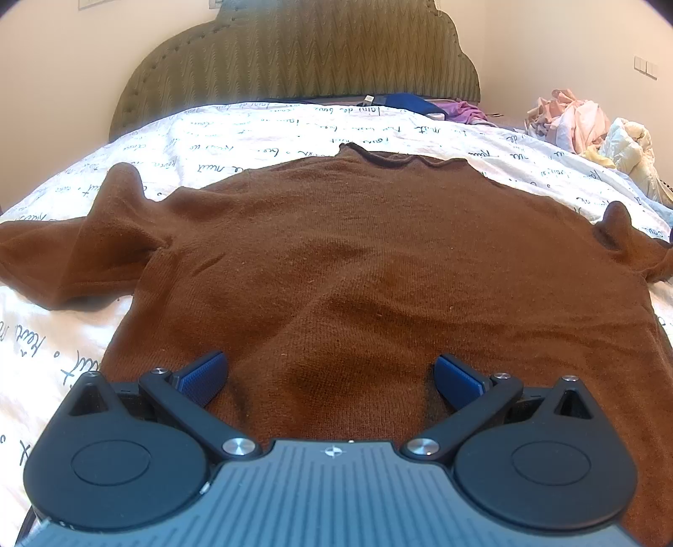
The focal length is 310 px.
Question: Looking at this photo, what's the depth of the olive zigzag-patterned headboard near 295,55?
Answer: 91.4 cm, roughly.

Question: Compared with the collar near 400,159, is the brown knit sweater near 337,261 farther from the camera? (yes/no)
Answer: no

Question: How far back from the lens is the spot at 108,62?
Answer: Its depth is about 56.6 cm.

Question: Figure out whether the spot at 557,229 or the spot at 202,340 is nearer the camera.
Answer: The spot at 202,340 is closer to the camera.

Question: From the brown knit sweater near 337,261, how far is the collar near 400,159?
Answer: Somewhere around 22.5 cm.

